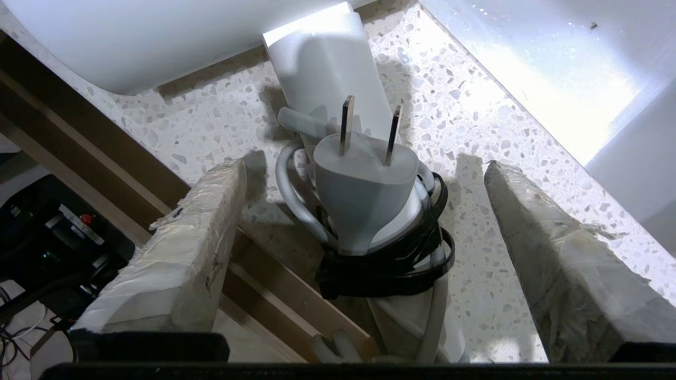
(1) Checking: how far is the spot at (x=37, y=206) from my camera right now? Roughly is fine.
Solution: 31 inches
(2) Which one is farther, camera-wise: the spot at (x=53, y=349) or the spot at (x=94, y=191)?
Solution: the spot at (x=53, y=349)
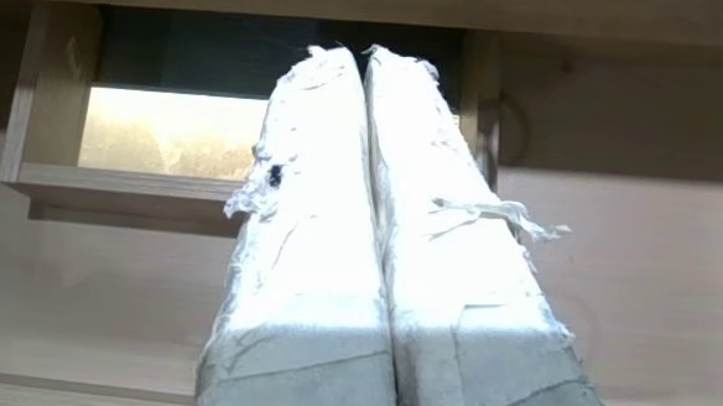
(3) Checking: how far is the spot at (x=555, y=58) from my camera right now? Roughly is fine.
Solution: 30 inches
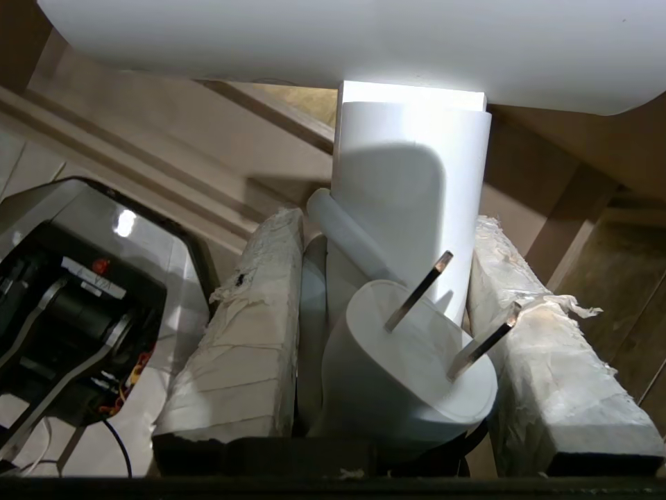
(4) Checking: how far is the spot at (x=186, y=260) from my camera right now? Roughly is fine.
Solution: 31 inches
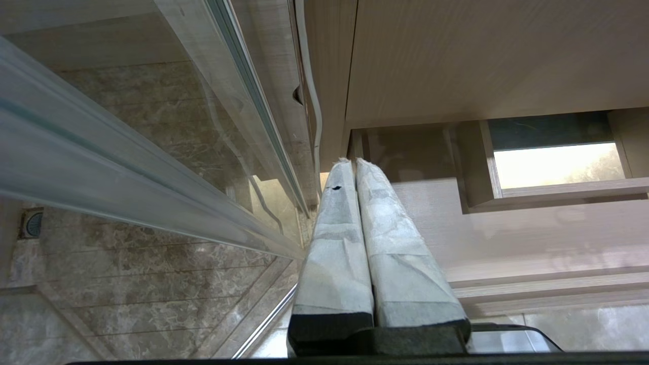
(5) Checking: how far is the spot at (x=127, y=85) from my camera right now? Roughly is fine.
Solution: 41 inches
